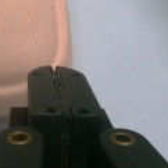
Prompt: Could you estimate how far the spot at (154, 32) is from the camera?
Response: About 209 millimetres

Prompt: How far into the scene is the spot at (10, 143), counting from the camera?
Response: About 72 millimetres

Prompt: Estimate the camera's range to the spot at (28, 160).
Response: About 67 millimetres

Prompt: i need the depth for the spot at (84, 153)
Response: About 83 millimetres

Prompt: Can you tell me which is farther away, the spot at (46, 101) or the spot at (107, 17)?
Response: The spot at (107, 17)

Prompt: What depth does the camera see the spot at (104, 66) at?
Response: About 182 millimetres

